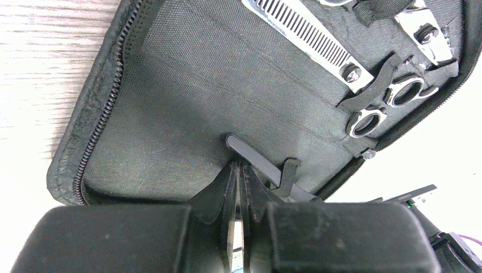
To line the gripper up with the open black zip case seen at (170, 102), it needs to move one inch left.
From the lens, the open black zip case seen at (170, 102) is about four inches away.
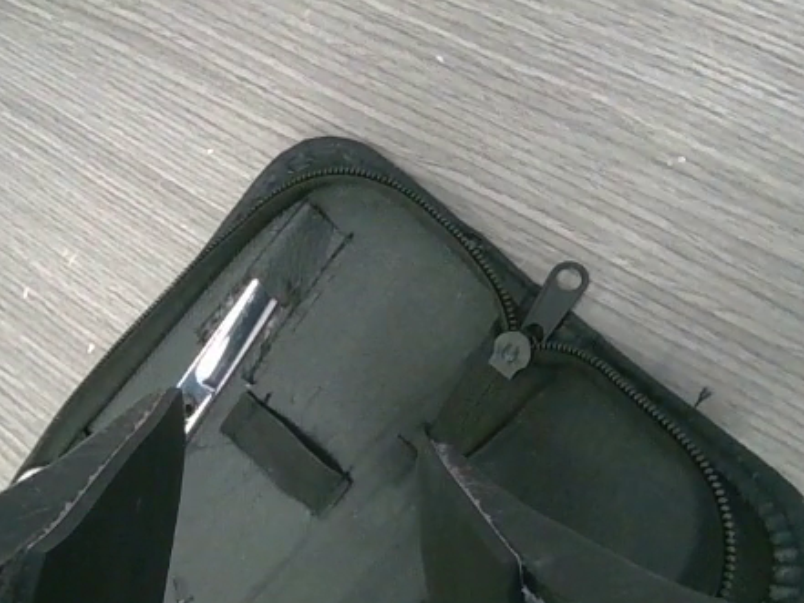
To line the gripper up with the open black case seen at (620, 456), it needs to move three inches right.
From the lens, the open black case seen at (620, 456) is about eight inches away.
